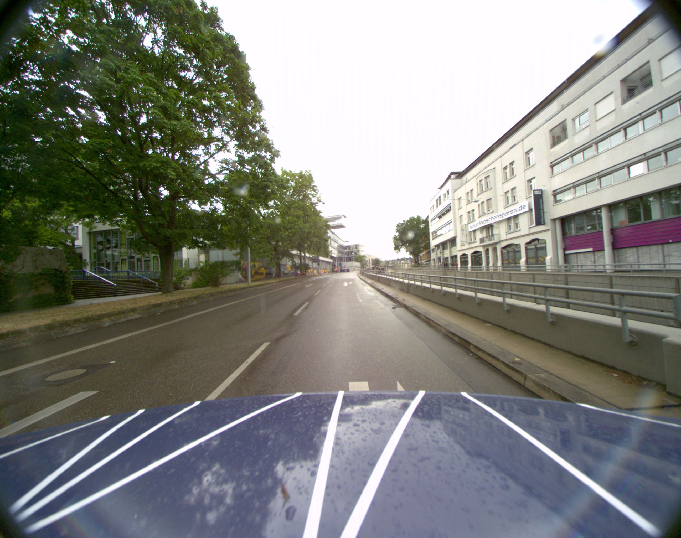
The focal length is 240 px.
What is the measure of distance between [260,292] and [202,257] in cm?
1788

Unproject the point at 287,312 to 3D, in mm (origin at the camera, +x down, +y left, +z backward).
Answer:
(1624, 2145, -9492)

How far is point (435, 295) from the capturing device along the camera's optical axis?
8.36 metres

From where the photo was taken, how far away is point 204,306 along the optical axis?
11.6 metres

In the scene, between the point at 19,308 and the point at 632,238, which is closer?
the point at 19,308

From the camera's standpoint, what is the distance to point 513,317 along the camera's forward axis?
4.57 metres

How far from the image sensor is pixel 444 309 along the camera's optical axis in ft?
25.0

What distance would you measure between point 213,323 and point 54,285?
14.2 meters

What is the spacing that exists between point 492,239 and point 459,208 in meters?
11.2

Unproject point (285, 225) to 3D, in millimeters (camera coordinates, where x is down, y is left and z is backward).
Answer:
(-4810, 5930, -25056)

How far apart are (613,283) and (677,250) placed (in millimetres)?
14348

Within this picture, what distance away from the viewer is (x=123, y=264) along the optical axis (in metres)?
34.5

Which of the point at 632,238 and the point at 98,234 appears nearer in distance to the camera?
the point at 632,238

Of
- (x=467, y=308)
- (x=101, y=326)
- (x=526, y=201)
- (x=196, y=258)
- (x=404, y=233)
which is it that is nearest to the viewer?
(x=467, y=308)

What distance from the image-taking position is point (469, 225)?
41.7 m

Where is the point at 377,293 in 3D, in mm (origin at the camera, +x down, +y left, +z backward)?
(1359, -2215, -14855)

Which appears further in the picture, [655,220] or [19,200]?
[655,220]

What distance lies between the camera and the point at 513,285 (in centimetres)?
1575

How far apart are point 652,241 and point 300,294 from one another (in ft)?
87.2

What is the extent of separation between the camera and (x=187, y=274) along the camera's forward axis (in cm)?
2591

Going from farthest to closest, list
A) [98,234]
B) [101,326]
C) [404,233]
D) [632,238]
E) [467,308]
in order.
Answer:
[404,233], [98,234], [632,238], [101,326], [467,308]

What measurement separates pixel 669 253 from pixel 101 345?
31932 millimetres

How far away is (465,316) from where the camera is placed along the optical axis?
20.6 ft
